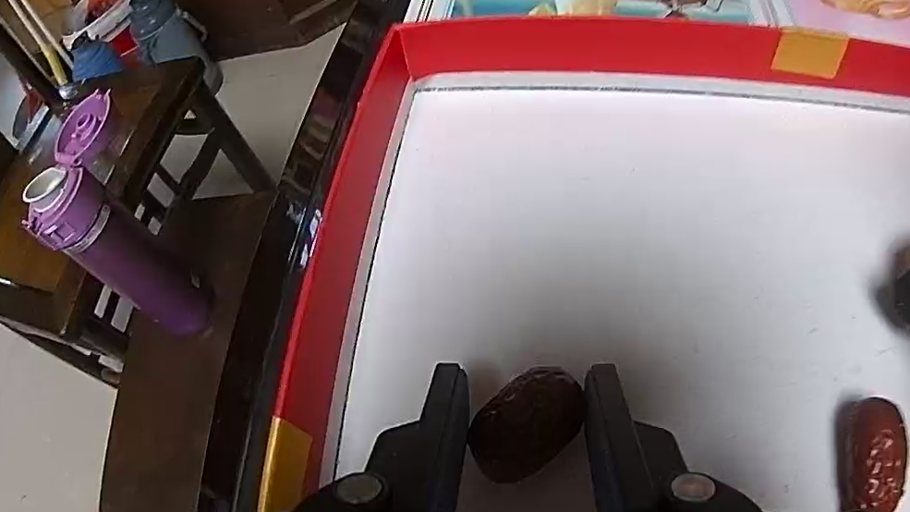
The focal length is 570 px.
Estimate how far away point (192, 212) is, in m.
0.551
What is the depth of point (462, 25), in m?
0.167
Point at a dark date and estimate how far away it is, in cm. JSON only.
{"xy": [526, 424], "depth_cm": 11.3}
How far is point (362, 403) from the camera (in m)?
0.134
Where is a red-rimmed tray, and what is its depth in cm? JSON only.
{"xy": [726, 56], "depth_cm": 16.7}
